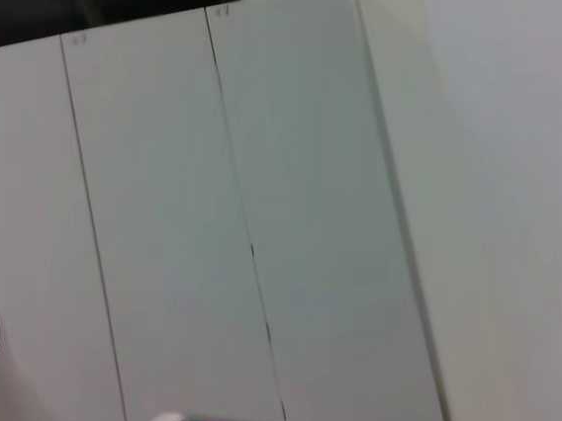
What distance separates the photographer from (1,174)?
1178 mm

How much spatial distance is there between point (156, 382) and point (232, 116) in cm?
53.6

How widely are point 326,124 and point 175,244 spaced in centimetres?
38.6

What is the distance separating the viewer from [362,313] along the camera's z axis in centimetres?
118.1

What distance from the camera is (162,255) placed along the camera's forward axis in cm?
116.6

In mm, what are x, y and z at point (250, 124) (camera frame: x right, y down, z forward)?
(-61, -175, 1205)

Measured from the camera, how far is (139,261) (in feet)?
3.82

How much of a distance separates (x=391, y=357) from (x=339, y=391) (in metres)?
0.12

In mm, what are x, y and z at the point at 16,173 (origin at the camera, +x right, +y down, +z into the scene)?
(-509, -72, 1178)

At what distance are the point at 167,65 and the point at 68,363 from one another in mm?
605

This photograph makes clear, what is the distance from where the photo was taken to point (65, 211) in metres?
1.17

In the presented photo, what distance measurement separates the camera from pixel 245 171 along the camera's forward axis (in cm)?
119.6

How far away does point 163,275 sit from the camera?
116.3cm

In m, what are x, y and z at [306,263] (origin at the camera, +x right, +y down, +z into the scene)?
(0.050, 0.105, 1.184)

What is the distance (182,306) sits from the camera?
116.1 centimetres

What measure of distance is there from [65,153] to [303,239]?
490 millimetres

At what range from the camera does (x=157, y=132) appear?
1.19m

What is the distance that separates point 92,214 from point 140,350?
275mm
